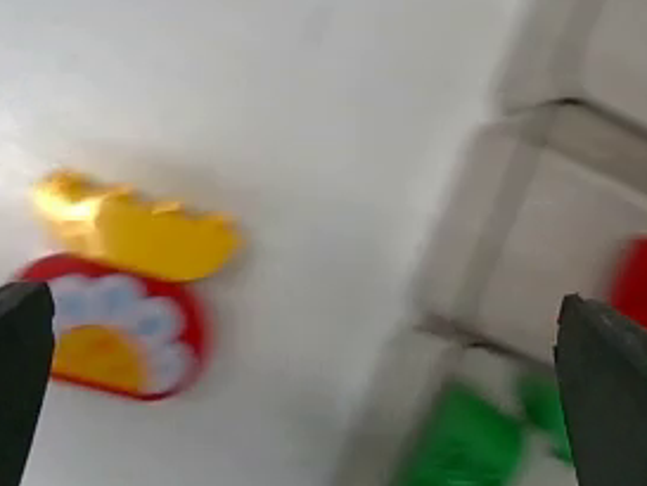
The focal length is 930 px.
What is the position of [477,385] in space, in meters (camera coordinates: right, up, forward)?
(0.056, -0.051, 0.339)

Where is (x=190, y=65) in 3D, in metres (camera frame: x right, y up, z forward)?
(-0.046, 0.062, 0.322)

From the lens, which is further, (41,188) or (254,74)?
(254,74)

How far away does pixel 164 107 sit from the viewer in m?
0.32

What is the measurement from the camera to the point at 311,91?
33.1 cm

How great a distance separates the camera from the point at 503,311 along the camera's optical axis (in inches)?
13.56

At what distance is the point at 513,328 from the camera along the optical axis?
1.133 feet

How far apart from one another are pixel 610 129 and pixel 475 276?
78 mm

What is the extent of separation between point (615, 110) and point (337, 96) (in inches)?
4.31

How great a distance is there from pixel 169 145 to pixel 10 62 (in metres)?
0.06

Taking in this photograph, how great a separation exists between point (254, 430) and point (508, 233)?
11.7cm

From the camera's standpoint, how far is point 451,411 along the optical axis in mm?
322

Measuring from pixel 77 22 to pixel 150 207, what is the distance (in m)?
0.07

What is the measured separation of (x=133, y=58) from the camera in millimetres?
318

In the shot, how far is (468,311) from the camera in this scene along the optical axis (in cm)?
34.2

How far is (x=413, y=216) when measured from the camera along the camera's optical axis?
0.34m

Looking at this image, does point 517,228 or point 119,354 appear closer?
point 119,354

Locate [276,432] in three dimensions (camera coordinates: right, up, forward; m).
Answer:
(-0.016, -0.066, 0.328)

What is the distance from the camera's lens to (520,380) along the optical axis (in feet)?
1.12

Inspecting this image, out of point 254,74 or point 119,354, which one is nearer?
point 119,354

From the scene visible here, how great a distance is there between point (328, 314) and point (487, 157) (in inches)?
3.25
